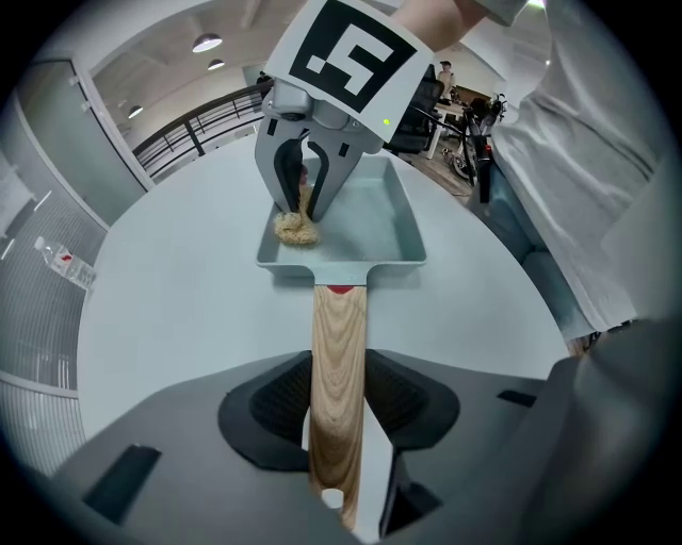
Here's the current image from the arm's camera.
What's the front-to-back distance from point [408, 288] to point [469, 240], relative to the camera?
30 millimetres
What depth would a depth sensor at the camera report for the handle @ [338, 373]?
90 millimetres
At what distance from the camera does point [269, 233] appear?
166 millimetres
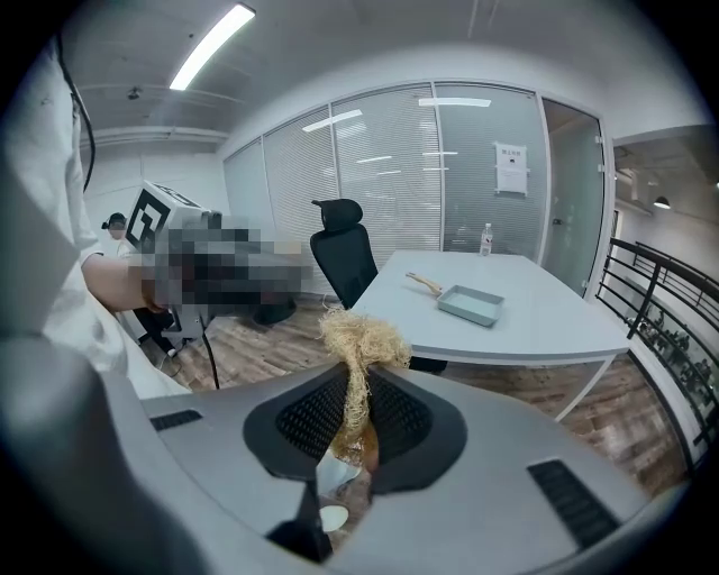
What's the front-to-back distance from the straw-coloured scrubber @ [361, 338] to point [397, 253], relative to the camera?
1024 millimetres
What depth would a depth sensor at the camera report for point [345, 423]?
90 millimetres
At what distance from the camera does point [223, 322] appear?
1724 millimetres
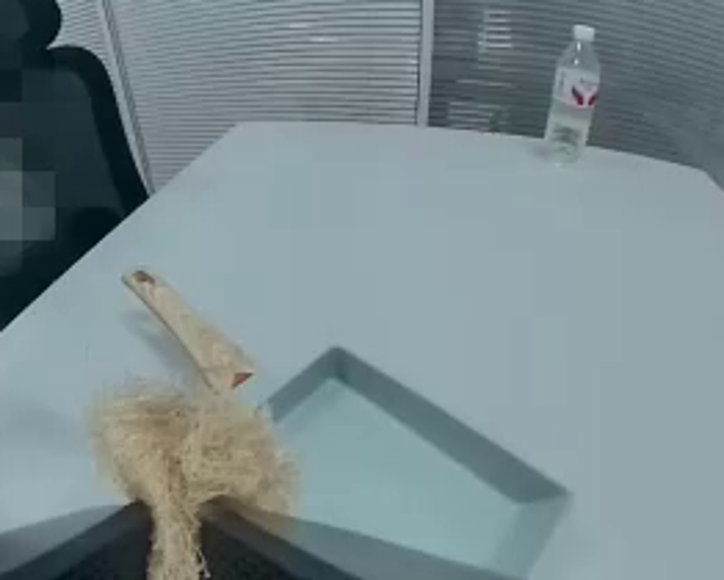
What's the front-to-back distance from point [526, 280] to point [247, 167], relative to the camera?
189 millimetres
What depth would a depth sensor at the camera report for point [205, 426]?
105 millimetres
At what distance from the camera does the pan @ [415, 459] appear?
262 millimetres
